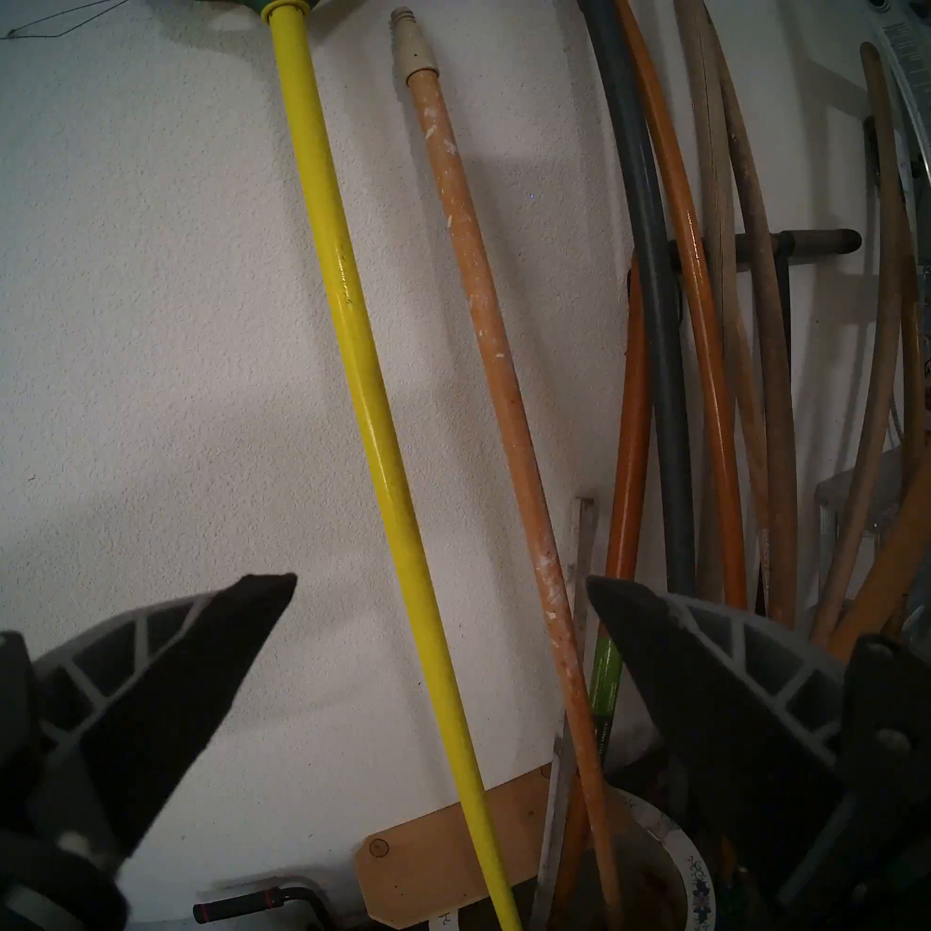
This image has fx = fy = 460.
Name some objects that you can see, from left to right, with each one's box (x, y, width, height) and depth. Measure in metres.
- yellow pole: [264, 0, 256, 931]; 0.267 m
- wooden board: [354, 765, 276, 164]; 0.523 m
- orange pole: [393, 9, 230, 922]; 0.316 m
- orange pole: [615, 0, 133, 610]; 0.410 m

